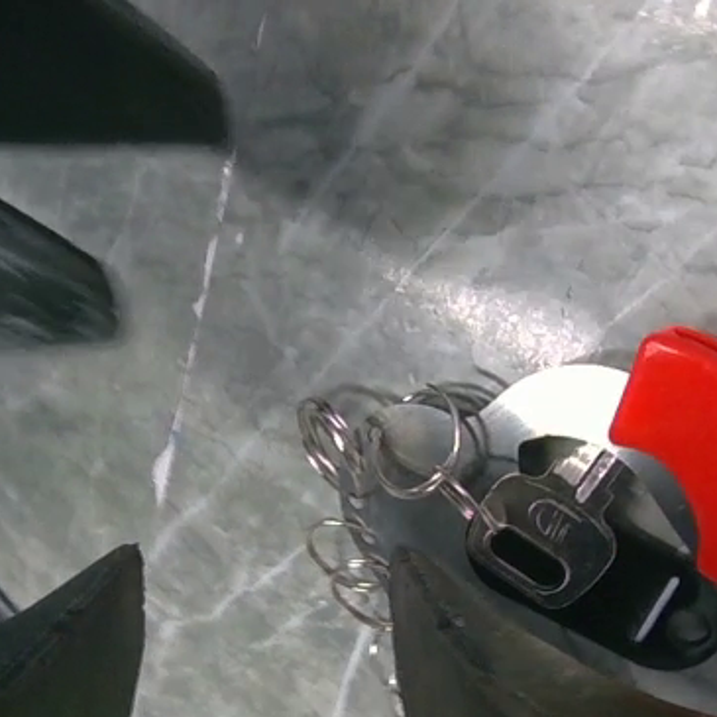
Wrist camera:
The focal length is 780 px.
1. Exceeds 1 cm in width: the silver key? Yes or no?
yes
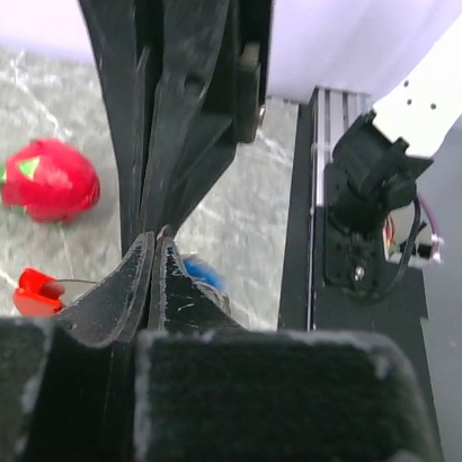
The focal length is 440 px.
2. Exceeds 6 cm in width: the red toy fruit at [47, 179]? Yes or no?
yes
